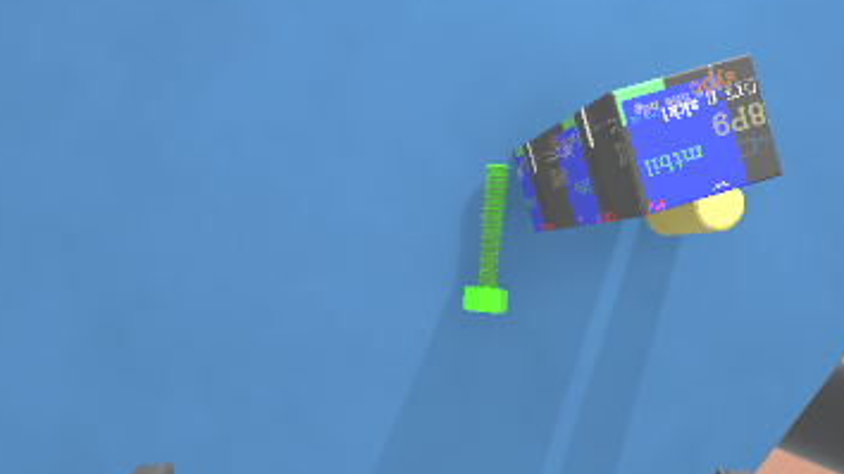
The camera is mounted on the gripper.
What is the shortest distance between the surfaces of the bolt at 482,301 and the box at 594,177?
Approximately 0.006 m.
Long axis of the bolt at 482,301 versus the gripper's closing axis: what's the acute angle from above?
Approximately 85°.
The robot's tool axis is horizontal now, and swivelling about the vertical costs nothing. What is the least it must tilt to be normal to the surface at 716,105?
Approximately 90°.
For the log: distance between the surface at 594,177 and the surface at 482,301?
Approximately 0.115 m.
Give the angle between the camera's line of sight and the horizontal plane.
Approximately 84°.
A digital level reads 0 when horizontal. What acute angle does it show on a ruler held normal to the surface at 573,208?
Approximately 0°.
